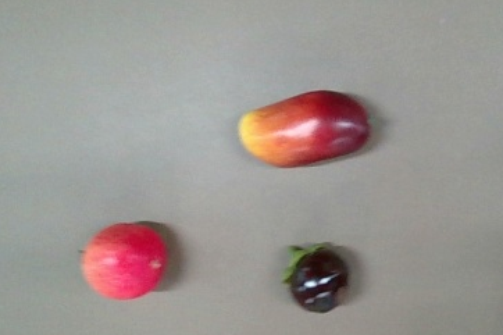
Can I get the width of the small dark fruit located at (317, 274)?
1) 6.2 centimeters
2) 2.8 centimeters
1
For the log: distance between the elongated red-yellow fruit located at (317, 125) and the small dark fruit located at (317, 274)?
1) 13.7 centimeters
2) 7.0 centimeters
1
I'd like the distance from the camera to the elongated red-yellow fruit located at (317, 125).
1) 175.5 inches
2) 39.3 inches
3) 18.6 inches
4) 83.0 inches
3
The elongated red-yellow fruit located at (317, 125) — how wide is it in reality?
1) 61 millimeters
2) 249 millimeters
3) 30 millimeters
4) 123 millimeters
1
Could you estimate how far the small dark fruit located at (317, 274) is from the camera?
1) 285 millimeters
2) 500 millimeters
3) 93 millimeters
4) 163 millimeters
2
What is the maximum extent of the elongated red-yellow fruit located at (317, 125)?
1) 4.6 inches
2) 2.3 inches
1
